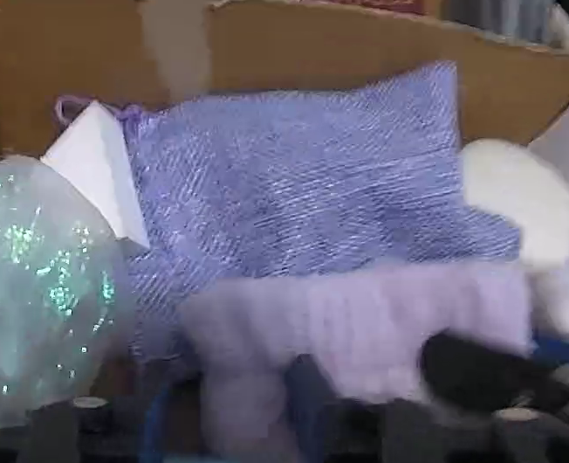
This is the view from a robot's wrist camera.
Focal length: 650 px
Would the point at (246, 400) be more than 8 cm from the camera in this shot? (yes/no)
yes
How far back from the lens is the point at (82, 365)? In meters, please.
about 0.135 m
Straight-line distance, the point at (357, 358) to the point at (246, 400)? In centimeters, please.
about 3.0 cm
